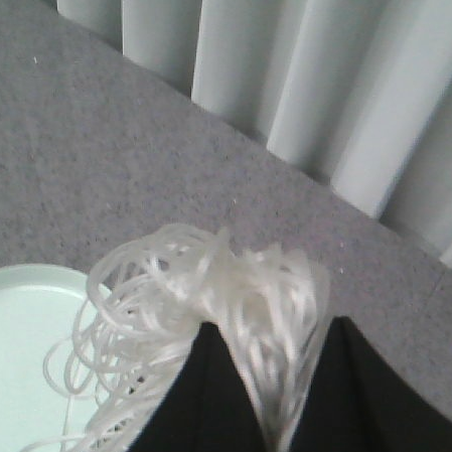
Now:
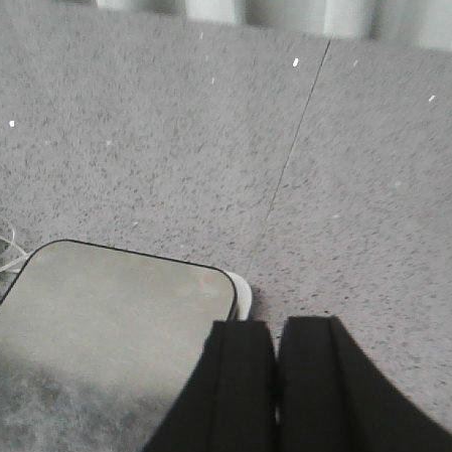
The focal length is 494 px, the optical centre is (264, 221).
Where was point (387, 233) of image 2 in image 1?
out of view
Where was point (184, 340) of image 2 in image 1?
out of view
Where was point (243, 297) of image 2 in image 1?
out of view
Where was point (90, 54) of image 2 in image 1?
[249, 193]
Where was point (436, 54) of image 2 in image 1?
out of view
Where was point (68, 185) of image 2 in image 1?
hidden
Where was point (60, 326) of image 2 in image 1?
out of view
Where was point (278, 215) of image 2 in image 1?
hidden
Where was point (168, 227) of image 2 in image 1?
hidden
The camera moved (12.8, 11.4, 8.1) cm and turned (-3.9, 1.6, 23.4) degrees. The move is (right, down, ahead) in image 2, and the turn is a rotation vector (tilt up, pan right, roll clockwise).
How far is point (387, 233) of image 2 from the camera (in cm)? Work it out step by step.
Same point in image 1: out of view, so can't triangulate
Estimated depth ≈ 37.1 cm
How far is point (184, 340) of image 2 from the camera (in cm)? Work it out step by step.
Same point in image 1: out of view, so can't triangulate
Estimated depth ≈ 28.0 cm
